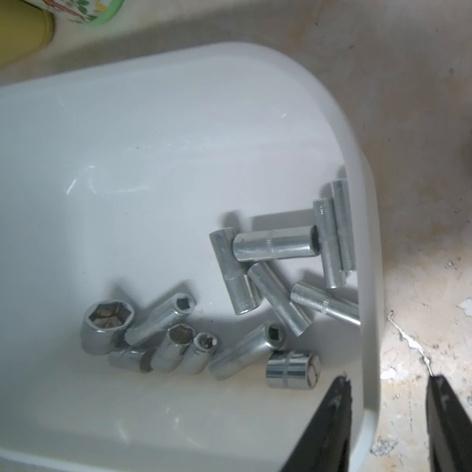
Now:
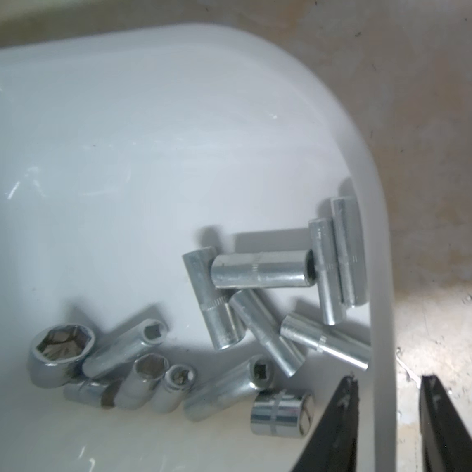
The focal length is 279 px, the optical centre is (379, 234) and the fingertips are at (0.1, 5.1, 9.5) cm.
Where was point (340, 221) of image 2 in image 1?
[338, 199]
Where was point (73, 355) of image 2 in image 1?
[117, 326]
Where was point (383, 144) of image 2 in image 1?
[373, 135]
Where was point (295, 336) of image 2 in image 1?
[303, 300]
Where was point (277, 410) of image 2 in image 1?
[288, 366]
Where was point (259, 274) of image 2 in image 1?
[272, 247]
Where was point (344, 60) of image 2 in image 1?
[340, 68]
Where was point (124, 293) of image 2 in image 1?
[158, 273]
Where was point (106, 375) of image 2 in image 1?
[144, 344]
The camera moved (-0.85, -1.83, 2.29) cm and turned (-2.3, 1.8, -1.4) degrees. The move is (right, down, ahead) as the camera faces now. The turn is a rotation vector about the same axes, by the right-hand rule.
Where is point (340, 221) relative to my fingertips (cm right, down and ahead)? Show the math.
Match in image 1: (338, 199)
Lens distortion: small, but non-square pixels can throw off triangulation
Estimated depth ≈ 12.5 cm
Right of the camera = (x - centre x) * depth / focal length = (340 - 379) * 12.5 / 279 = -1.7 cm
Down from the camera = (y - centre y) * depth / focal length = (221 - 234) * 12.5 / 279 = -0.6 cm
From the fingertips = (right, down, depth) - fingertips = (-1.7, -0.6, 12.5) - (0.1, 5.1, 9.5) = (-1.8, -5.7, 3.0) cm
Would the fingertips close on that exact spot? no
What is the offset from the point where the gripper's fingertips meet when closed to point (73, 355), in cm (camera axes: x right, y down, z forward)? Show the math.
Match in image 1: (117, 326)
Lens distortion: small
With the camera's turn undone = (117, 326) rotated by (2.3, -1.8, 1.4) degrees = (101, 310)
Parallax in y = 310 - 355 = -45 px
Pixels from centre = 310 - 234 = 76 px
Depth = (focal length * move down - pixels from centre * move ahead) / parallax = (279 * (-1.83) - 76 * 2.29) / (-45) = (-510.57 - 174.04) / (-45) = -684.61 / (-45) = 15.2 cm
Right of the camera ≈ -16.8 cm
Down from the camera ≈ 6.2 cm
From the fingertips = (right, down, depth) - fingertips = (-16.8, 6.2, 15.2) - (0.1, 5.1, 9.5) = (-16.9, 1.1, 5.7) cm
Would the fingertips close on that exact spot? no
